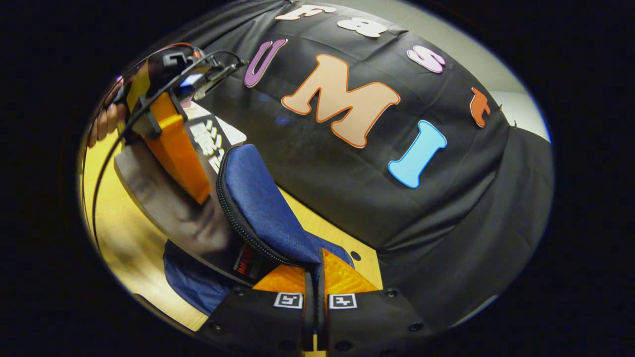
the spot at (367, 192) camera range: 600 millimetres.
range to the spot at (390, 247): 636 millimetres.
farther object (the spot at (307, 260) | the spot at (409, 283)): The spot at (409, 283).
